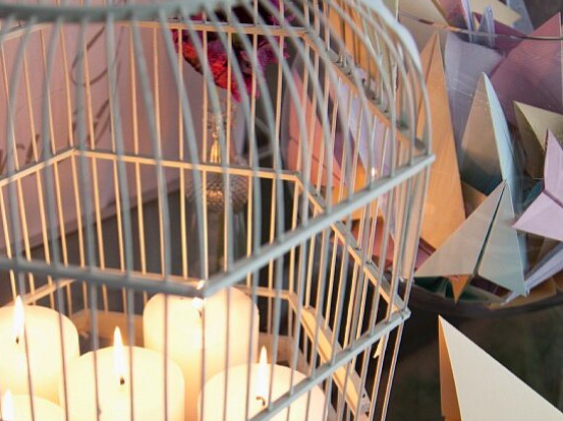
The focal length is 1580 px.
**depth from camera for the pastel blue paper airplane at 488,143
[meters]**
About 0.870 meters.

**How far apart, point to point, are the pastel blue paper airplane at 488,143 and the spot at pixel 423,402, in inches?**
About 6.1 inches.

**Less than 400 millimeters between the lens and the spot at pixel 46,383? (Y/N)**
N.

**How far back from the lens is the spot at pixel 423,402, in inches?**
About 36.1 inches.

